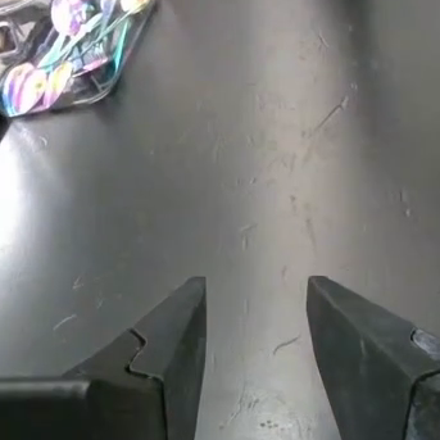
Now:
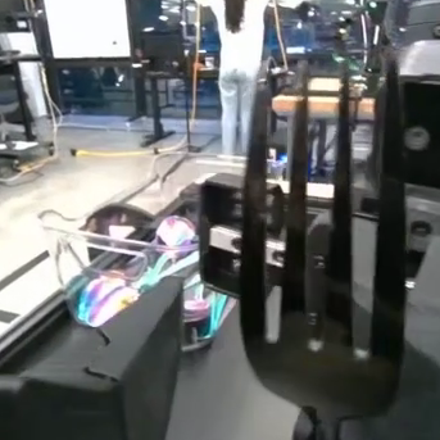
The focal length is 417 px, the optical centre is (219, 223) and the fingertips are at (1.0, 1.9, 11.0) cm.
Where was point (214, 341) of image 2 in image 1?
[122, 79]
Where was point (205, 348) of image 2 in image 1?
[114, 91]
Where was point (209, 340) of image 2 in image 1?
[115, 80]
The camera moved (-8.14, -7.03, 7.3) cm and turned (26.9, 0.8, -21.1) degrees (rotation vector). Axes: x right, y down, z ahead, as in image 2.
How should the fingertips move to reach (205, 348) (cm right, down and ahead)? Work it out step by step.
In image 1: (114, 91)
Lens distortion: small
With the camera's turn undone = (114, 91) rotated by (-26.9, -0.8, 21.1) degrees = (130, 259)
Disparity in y = 259 − 348 = -89 px
Pixels from centre = 259 − 223 = 36 px
Depth = (focal length × move down − pixels from centre × move ahead) ÷ disparity = (417 × (-7.03) − 36 × 7.3) ÷ (-89) = (-2931.51 − 262.8) ÷ (-89) = -3194.31 ÷ (-89) = 35.9 cm
Right of the camera = (x − centre x) × depth ÷ focal length = (205 − 219) × 35.9 ÷ 417 = -1.2 cm
Down from the camera = (y − centre y) × depth ÷ focal length = (348 − 223) × 35.9 ÷ 417 = 10.8 cm
Offset = (right, down, depth) − fingertips = (-1.2, 10.8, 35.9) − (1.0, 1.9, 11.0) = (-2.2, 8.9, 24.9) cm
Is that point where the fingertips would close? no
